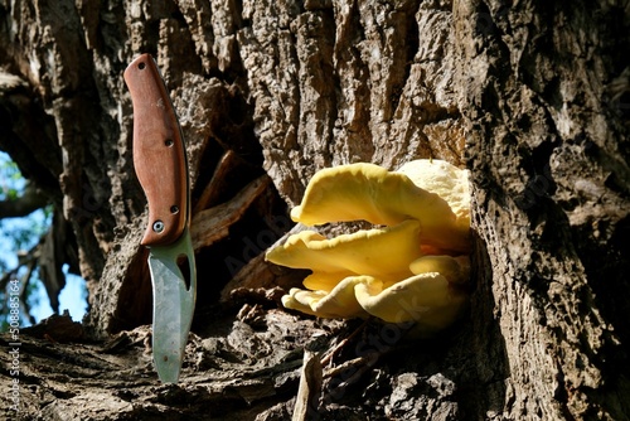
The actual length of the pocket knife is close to 0.20 m.
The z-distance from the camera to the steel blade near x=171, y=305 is 0.65 m.
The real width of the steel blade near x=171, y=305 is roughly 0.02 m.
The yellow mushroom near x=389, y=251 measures 0.11 m across.
